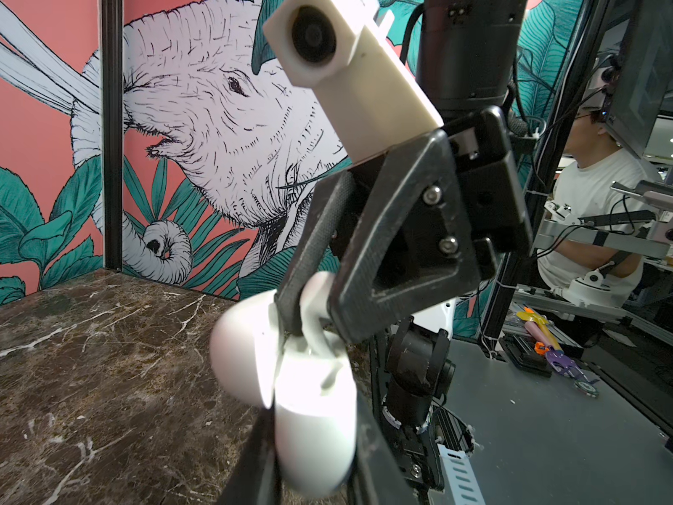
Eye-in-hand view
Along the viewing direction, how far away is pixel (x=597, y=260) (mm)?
1188 mm.

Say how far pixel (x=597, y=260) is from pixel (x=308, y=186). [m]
1.198 m.

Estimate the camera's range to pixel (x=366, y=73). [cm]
12.6 cm.

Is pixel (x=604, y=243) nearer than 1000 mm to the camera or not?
Yes.

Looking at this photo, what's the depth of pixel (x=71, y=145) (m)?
0.620 m.

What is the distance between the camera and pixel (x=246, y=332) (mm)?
72 mm.

